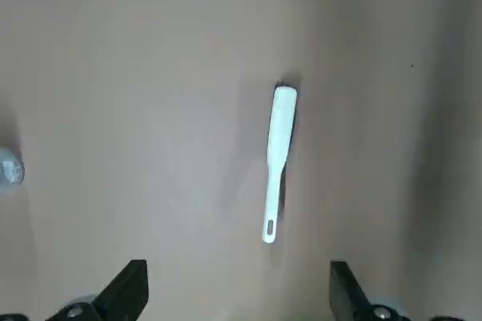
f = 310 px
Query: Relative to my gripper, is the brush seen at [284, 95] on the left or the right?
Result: right
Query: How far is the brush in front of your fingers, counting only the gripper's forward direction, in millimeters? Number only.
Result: 390
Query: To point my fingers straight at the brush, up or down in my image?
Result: up
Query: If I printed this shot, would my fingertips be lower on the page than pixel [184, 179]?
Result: yes
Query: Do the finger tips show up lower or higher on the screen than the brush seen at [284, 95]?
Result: lower
